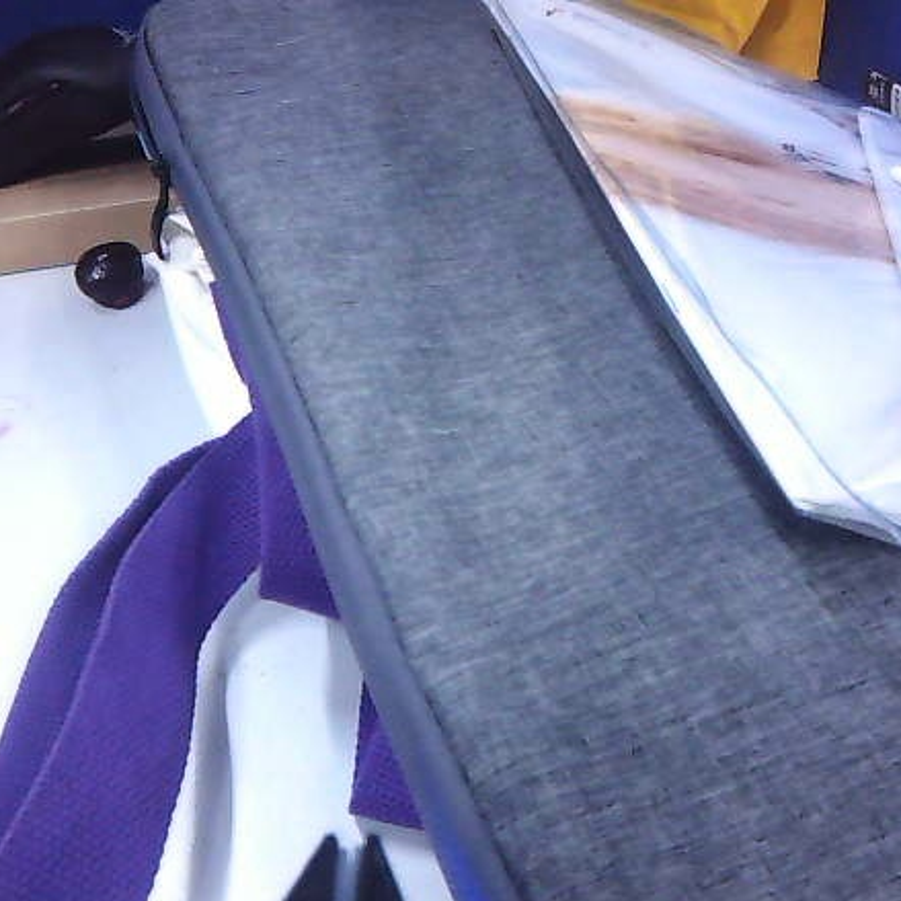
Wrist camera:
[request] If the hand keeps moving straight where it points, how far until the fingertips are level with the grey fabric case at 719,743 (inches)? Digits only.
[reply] 1.6
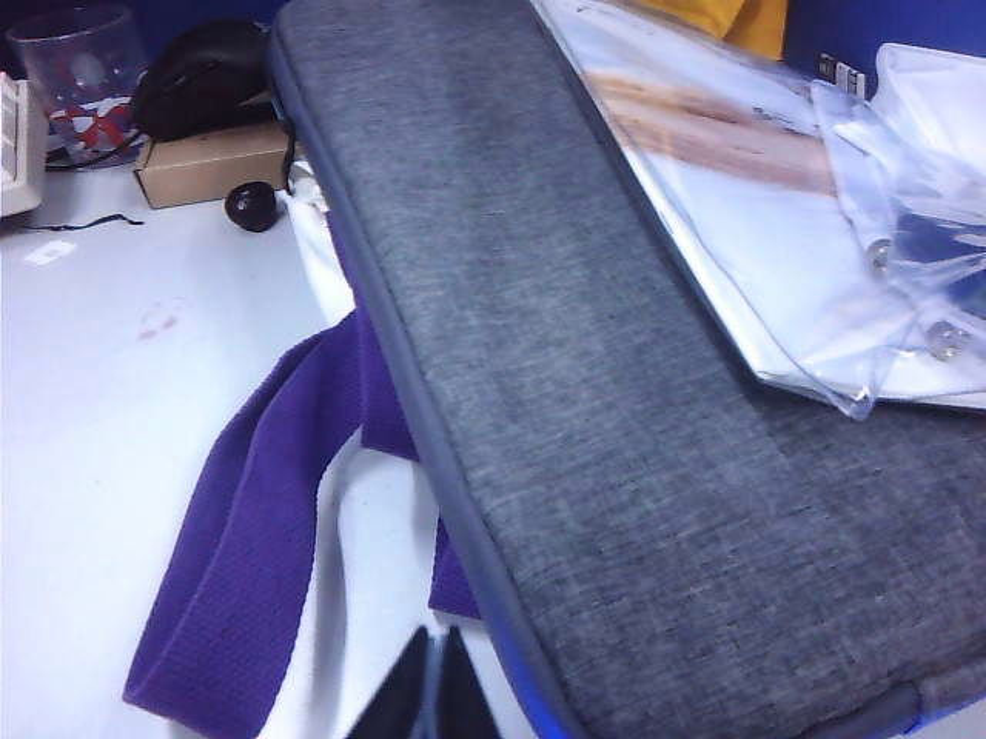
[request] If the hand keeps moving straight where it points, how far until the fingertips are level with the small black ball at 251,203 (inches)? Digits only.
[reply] 13.3
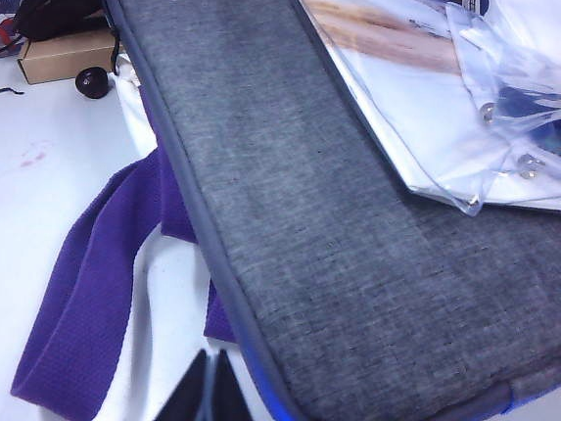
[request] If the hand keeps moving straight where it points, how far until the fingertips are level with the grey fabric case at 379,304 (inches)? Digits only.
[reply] 1.7
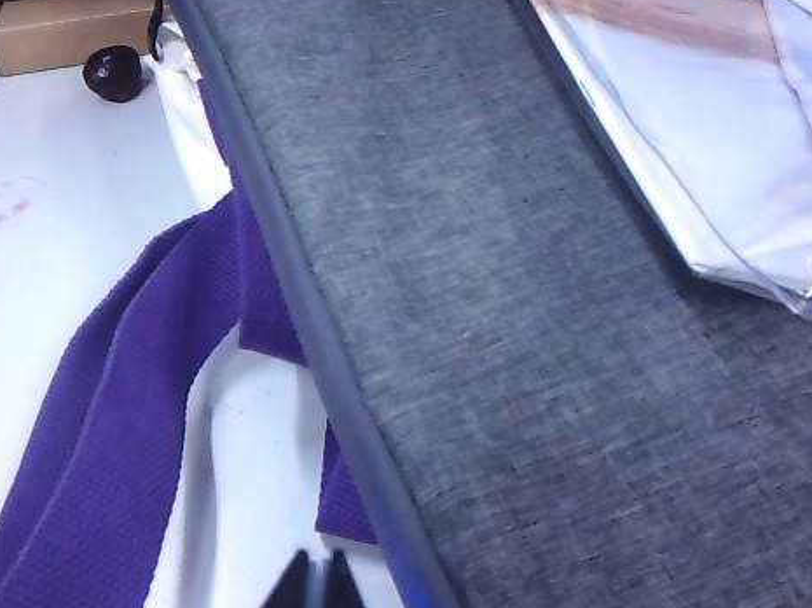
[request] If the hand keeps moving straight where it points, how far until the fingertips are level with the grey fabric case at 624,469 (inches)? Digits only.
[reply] 1.6
